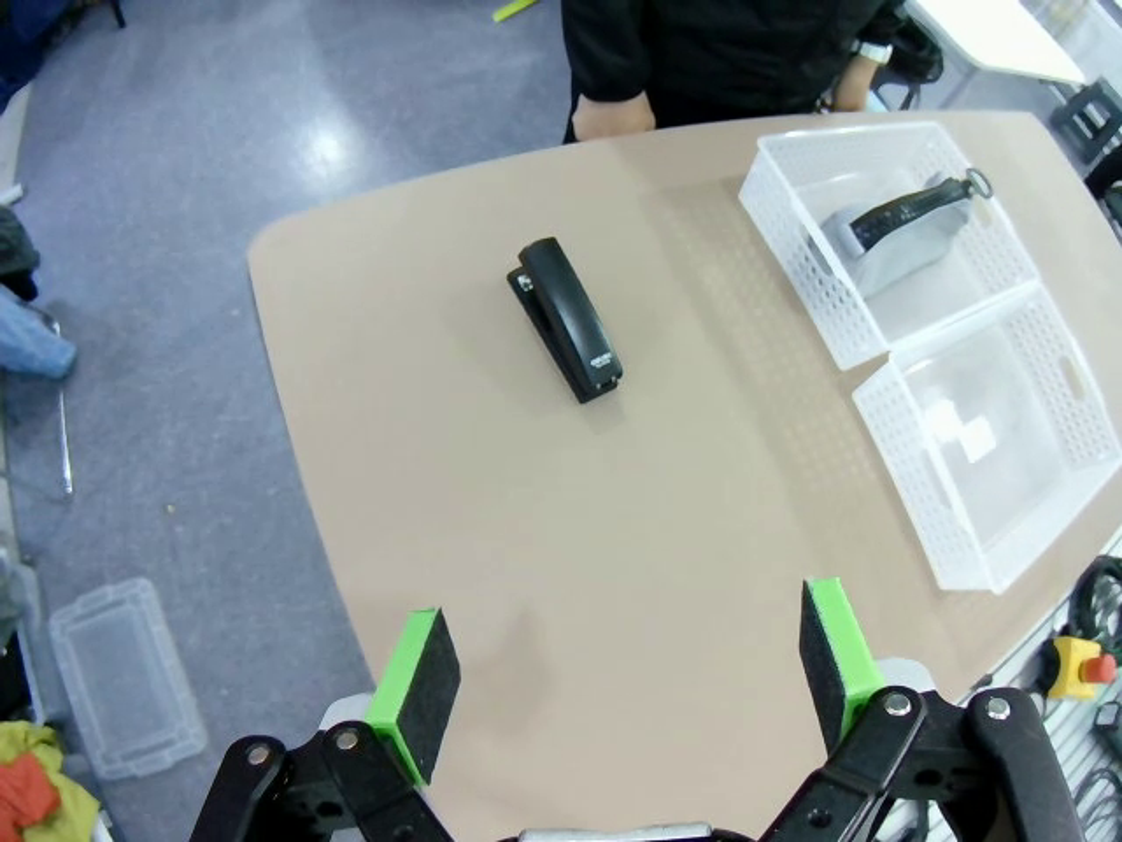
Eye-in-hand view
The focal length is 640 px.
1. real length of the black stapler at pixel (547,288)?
Roughly 11.8 cm.
